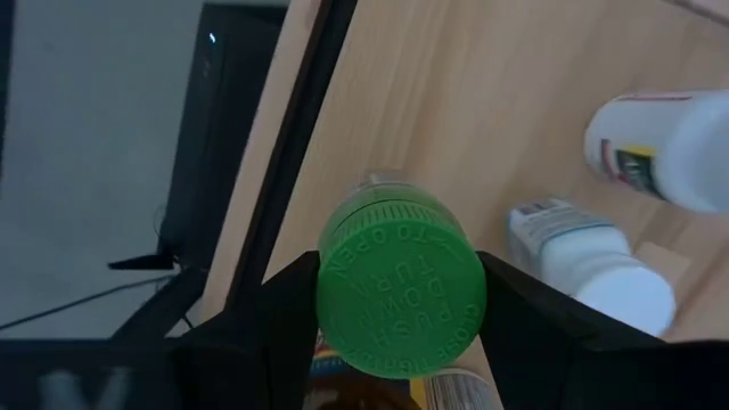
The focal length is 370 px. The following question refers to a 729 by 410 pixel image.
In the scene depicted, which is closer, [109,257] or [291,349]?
[291,349]

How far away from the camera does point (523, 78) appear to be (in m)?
0.194

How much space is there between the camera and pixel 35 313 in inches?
49.81

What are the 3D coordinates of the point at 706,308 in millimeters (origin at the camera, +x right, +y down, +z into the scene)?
(257, 74, 276)

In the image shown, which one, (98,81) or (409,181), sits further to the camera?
(98,81)

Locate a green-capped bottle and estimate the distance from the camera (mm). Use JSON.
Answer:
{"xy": [401, 302], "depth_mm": 92}

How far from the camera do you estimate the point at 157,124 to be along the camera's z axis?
106.4 cm

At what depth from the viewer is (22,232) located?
3.915 feet

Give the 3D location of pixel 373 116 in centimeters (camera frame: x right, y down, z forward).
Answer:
(0.3, -5.1, 20.3)

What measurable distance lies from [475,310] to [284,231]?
15.5 cm

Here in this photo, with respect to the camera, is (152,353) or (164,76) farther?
(164,76)

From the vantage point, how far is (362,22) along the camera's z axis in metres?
0.189

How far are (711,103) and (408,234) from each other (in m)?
0.139

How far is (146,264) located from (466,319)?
2.335 ft

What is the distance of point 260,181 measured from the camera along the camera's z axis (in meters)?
0.247

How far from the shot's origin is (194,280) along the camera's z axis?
365 mm

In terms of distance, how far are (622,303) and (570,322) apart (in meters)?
0.097

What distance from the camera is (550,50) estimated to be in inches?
7.47
